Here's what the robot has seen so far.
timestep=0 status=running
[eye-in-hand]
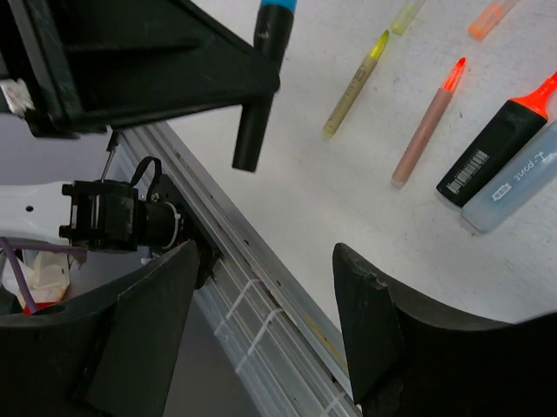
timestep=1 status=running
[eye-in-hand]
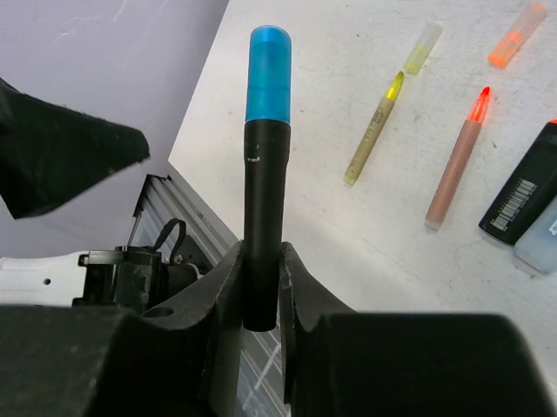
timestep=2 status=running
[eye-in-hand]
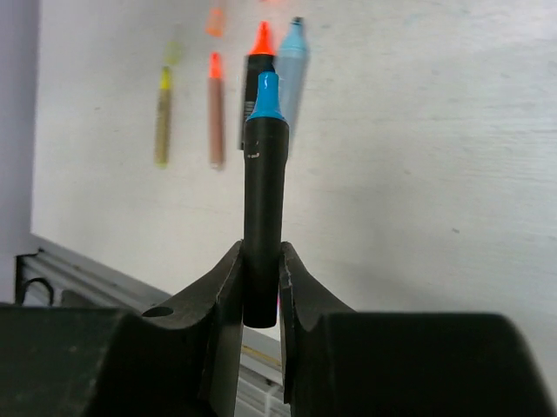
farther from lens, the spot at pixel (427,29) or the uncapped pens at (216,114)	the uncapped pens at (216,114)
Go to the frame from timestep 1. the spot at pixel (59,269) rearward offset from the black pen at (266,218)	241 mm
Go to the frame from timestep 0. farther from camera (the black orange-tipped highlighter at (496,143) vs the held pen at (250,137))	the black orange-tipped highlighter
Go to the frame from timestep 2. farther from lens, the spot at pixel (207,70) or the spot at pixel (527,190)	the spot at pixel (207,70)
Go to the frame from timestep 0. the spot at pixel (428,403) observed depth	65 mm
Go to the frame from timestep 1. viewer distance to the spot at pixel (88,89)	569 mm
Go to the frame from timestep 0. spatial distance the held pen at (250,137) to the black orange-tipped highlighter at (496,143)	172 mm
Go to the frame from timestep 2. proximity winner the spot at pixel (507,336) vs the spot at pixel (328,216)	the spot at pixel (507,336)
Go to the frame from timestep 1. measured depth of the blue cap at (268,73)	117 mm
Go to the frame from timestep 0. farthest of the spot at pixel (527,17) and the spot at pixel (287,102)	the spot at pixel (287,102)
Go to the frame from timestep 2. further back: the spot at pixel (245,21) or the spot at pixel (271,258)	the spot at pixel (245,21)
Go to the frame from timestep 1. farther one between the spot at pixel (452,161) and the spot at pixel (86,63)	the spot at pixel (86,63)
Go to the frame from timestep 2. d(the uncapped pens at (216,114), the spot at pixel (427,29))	176 mm
